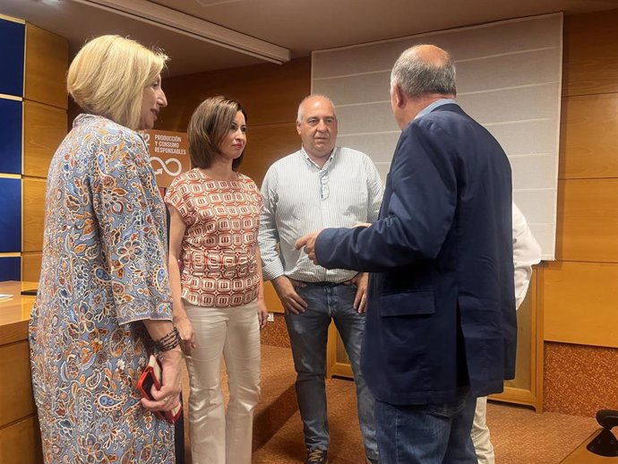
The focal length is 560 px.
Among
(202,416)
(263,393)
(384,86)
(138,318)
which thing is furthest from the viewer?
(384,86)

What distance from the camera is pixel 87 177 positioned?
1070 millimetres

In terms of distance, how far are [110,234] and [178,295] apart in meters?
0.75

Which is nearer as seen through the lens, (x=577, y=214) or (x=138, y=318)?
(x=138, y=318)

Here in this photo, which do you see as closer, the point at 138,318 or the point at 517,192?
the point at 138,318

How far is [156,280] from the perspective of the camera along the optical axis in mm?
1109

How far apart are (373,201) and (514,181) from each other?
120 centimetres

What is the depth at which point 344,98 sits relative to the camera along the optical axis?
3.56m

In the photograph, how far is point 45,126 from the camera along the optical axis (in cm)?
345

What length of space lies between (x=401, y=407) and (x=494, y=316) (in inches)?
11.1

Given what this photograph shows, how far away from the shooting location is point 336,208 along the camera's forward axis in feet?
7.26

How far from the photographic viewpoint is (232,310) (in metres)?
1.86

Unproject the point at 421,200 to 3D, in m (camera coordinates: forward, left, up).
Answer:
(1.13, -0.23, 0.06)

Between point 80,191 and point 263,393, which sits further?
point 263,393

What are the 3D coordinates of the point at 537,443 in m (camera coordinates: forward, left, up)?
(2.67, -1.10, -1.02)

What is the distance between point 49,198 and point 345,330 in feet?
4.44

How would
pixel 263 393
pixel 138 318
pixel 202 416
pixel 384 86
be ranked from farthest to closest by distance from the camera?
pixel 384 86
pixel 263 393
pixel 202 416
pixel 138 318

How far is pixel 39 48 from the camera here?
337cm

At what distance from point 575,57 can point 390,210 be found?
7.79 ft

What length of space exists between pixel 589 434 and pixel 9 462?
2.58 metres

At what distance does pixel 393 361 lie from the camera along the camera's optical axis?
1.20 m

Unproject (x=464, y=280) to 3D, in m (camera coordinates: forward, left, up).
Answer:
(1.17, -0.33, -0.10)

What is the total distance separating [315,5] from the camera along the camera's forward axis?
2.88m
